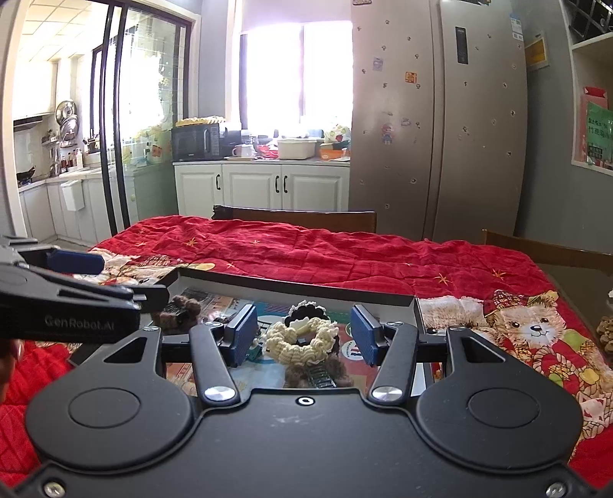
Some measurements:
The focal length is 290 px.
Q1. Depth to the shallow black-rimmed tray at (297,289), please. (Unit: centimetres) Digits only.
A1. 34.4

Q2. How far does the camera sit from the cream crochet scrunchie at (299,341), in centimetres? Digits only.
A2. 25.9

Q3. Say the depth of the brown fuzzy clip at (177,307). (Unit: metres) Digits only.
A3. 0.299

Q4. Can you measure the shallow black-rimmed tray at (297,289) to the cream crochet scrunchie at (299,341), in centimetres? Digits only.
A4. 9.2

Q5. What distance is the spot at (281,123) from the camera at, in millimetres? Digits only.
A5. 2165

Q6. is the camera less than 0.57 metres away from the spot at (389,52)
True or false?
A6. false

